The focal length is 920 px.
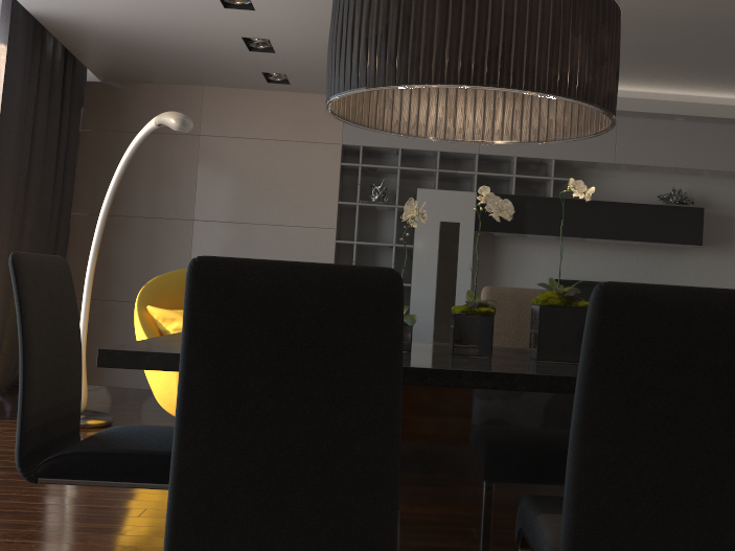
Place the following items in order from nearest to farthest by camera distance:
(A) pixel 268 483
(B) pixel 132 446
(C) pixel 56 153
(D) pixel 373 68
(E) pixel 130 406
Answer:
(A) pixel 268 483
(D) pixel 373 68
(B) pixel 132 446
(E) pixel 130 406
(C) pixel 56 153

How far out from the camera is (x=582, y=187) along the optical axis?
2397mm

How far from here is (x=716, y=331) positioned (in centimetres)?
157

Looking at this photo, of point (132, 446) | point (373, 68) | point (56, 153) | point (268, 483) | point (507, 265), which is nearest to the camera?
point (268, 483)

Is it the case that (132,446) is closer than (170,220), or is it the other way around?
(132,446)

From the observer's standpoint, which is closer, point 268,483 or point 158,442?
point 268,483

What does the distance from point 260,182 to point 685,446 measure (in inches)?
246

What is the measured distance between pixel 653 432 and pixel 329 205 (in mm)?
6085

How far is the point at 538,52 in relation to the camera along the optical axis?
2.15m

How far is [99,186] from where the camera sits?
7.76m

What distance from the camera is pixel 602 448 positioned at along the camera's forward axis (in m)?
1.61

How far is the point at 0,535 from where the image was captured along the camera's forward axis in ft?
10.8

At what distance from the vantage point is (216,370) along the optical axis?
1.62 m

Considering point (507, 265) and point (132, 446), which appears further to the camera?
point (507, 265)

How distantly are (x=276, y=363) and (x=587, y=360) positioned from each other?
0.54 m

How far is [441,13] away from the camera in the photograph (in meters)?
2.15

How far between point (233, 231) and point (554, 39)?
18.5 feet

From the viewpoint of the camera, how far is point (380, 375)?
5.28 ft

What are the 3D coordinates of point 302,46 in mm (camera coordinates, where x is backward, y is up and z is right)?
(-6116, 1519, -425)

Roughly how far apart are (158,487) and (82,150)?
19.5 ft

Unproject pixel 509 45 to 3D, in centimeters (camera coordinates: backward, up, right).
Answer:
(-214, 54, 34)

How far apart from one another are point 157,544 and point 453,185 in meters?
5.17

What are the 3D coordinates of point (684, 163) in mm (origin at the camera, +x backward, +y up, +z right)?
(-7513, 937, 2653)
